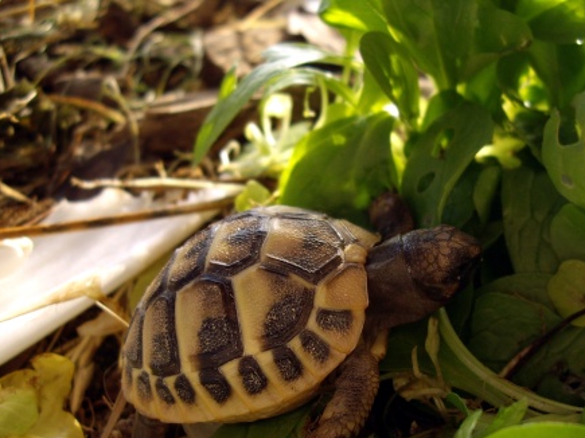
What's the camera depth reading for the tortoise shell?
6.7 inches

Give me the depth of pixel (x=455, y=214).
7.2 inches

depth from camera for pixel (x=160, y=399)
6.8 inches

